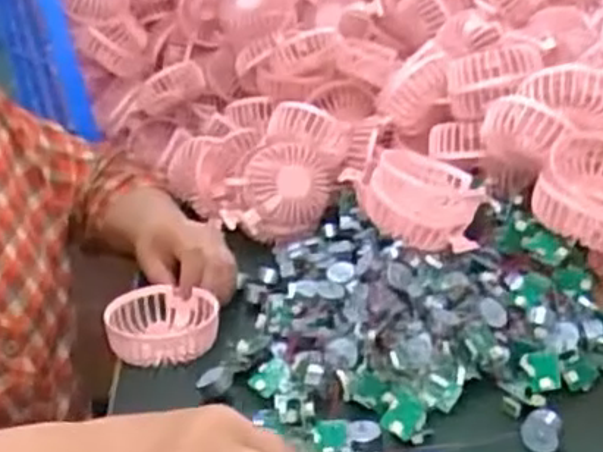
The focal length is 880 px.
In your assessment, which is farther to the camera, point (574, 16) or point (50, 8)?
point (50, 8)

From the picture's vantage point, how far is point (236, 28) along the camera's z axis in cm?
102.8

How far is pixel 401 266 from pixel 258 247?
0.22m

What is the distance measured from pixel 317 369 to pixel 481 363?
0.374ft

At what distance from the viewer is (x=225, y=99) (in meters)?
1.12

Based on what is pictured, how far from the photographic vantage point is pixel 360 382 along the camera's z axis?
60.7 cm

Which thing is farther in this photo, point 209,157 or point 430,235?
point 209,157

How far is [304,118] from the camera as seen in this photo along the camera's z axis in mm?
895

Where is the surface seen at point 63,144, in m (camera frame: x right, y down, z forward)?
(-0.253, -0.087, 0.929)

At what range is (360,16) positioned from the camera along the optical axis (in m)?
1.02

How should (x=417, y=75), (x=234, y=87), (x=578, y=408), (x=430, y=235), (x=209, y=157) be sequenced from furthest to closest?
(x=234, y=87) > (x=209, y=157) > (x=417, y=75) > (x=430, y=235) > (x=578, y=408)

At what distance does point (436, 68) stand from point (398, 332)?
1.021 feet

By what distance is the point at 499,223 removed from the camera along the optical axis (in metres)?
0.73

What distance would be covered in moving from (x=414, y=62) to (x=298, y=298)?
0.918ft

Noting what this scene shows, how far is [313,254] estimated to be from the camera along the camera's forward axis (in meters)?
0.81

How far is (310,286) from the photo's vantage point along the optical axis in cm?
72.6

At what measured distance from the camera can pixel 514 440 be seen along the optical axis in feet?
1.83

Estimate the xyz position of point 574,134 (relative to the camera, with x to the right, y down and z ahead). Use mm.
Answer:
(219, -74, 708)

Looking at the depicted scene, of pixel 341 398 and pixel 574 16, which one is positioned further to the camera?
pixel 574 16

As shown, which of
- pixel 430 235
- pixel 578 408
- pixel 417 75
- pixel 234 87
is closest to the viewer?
pixel 578 408

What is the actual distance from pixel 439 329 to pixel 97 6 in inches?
25.35

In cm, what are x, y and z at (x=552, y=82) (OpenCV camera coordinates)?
(20.9, -11.9, 73.3)

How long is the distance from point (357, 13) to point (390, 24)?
0.144 feet
